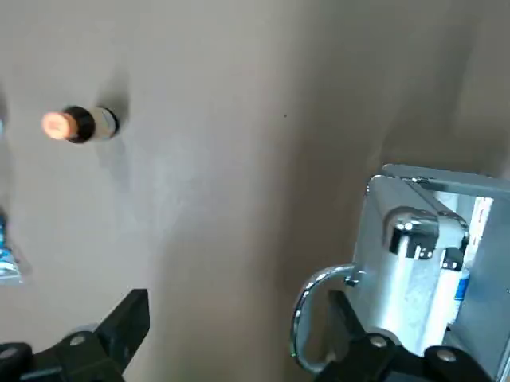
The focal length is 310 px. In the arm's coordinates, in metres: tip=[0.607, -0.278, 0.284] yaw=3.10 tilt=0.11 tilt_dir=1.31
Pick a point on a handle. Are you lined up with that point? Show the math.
Handle: at (300, 329)
Where the gripper would land: (258, 182)
Offset right in the picture ≈ 0.040 m
Offset up in the picture ≈ -0.078 m
Picture right, in the arm's axes = (cos(yaw), sin(yaw)) = (cos(3.10), sin(3.10)) = (-0.999, 0.042)
Picture up, in the arm's axes = (-sin(yaw), cos(yaw)) = (-0.042, -0.999)
Move = offset right * picture right + offset up * picture up = 0.040 * (-0.999, 0.042) + (-0.078) * (-0.042, -0.999) = (-0.037, 0.080) m
Goal = tip + move = (0.607, -0.278) + (-0.037, 0.080) = (0.570, -0.198) m
Distance to move = sqrt((-0.037)^2 + 0.080^2) = 0.088 m
Lined up (within 0.02 m)? 0.088 >= 0.02, so no
